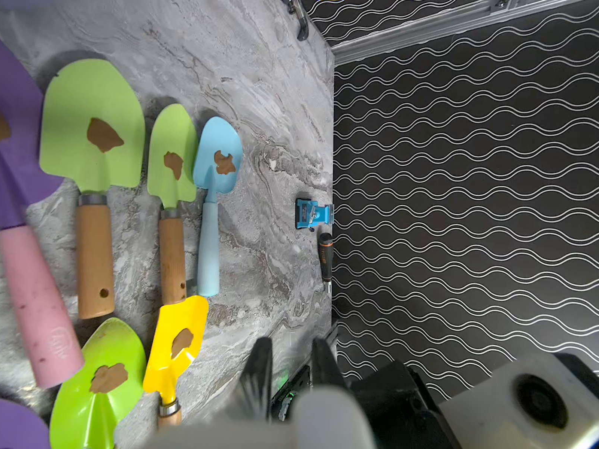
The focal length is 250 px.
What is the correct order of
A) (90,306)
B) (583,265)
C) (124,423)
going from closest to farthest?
(90,306)
(124,423)
(583,265)

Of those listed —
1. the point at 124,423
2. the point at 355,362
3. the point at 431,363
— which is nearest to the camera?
the point at 124,423

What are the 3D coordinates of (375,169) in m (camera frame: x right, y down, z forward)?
(0.208, -0.144, 0.690)

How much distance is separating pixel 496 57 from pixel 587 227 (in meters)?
0.379

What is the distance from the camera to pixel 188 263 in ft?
0.969

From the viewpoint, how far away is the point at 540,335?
54.1 centimetres

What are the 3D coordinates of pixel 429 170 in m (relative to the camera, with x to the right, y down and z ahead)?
(0.323, -0.128, 0.625)

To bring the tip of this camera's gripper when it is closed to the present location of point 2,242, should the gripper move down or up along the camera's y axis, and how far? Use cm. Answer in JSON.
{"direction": "up", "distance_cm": 3.5}

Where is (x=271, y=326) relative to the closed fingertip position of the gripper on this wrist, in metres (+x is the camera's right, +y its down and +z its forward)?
(-0.050, 0.124, 0.362)

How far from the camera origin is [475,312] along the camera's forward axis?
59.5 cm

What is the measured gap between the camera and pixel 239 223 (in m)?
0.368

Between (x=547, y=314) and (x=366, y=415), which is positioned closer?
(x=366, y=415)

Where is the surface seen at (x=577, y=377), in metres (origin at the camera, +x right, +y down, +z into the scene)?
(0.131, 0.067, 0.124)

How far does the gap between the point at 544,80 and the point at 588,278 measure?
381mm

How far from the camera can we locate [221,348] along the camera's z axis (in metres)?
0.353

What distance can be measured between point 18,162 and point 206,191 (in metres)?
0.163

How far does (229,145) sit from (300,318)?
15.25 inches

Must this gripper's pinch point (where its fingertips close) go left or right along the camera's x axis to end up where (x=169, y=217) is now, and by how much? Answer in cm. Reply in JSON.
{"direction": "left", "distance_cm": 13.1}

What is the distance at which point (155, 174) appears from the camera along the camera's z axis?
0.244m

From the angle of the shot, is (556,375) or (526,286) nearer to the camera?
(556,375)

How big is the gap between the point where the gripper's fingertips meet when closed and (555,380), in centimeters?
13.2

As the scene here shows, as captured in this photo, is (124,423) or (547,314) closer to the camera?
(124,423)

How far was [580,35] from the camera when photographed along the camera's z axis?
487 mm

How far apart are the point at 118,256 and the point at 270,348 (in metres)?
0.204

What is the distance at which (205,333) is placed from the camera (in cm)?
32.6

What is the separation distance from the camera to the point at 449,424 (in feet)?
0.532

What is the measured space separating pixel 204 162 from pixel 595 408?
33.7 centimetres
